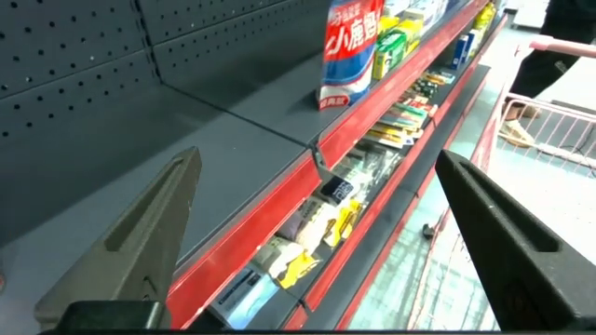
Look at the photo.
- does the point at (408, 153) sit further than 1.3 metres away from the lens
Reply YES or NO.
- NO.
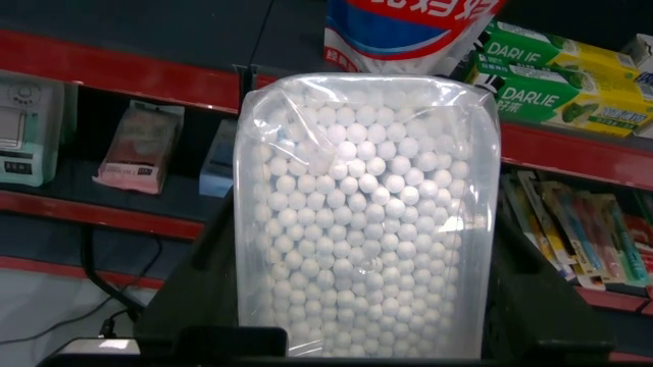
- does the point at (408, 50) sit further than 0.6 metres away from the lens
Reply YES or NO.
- NO.
